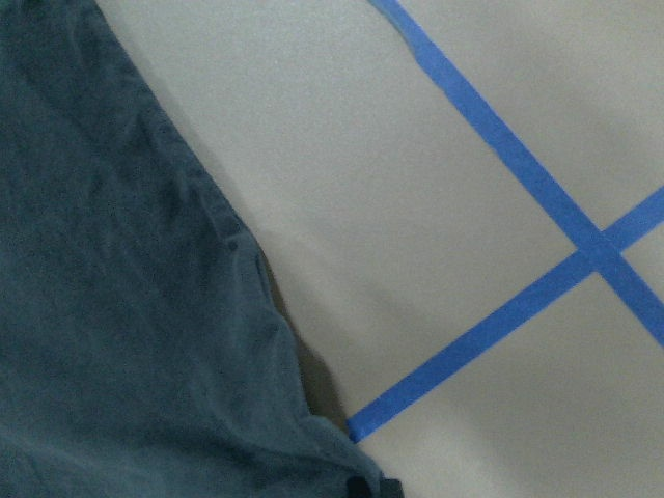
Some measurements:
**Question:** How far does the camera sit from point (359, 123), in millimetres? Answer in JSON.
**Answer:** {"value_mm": 199}

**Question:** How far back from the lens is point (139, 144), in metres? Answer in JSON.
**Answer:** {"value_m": 0.218}

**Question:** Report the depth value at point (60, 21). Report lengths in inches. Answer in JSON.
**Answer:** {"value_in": 9.1}

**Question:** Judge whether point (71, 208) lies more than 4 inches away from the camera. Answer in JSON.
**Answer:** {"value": true}

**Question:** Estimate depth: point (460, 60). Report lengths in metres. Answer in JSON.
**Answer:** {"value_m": 0.191}

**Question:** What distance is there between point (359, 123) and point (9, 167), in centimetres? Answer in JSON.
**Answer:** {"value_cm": 17.4}

